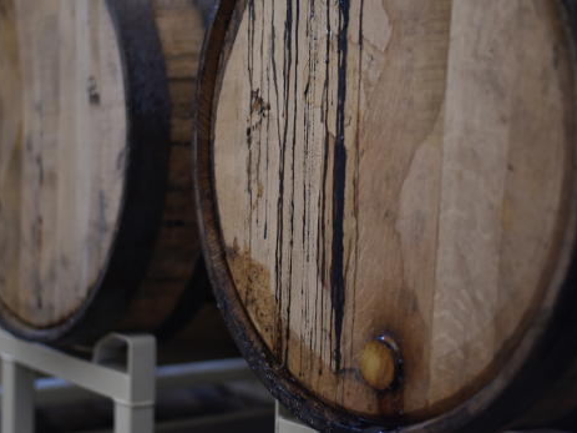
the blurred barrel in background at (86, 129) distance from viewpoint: 6.0 ft
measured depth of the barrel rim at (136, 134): 5.6 ft
